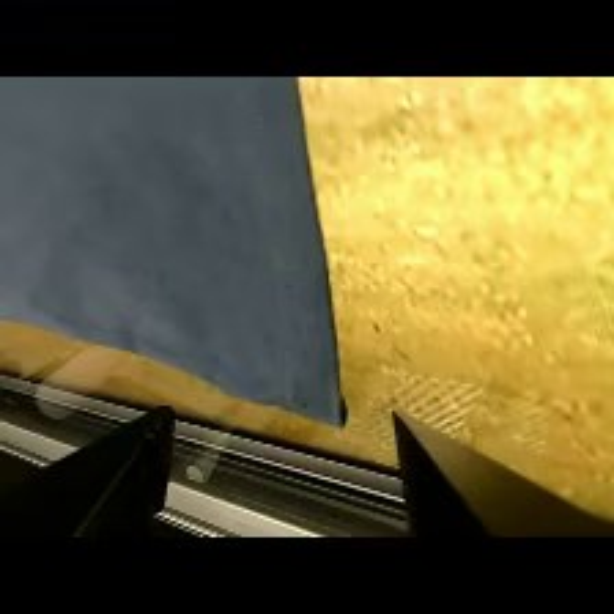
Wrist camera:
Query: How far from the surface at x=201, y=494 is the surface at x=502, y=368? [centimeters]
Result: ~19.7 centimeters
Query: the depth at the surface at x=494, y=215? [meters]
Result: It's roughly 0.161 meters from the lens.
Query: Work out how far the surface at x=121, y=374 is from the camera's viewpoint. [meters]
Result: That's 0.331 meters.
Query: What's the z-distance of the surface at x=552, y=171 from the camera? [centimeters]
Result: Its depth is about 14.7 centimeters.
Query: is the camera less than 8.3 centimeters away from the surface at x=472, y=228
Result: No
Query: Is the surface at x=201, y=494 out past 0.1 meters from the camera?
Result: Yes
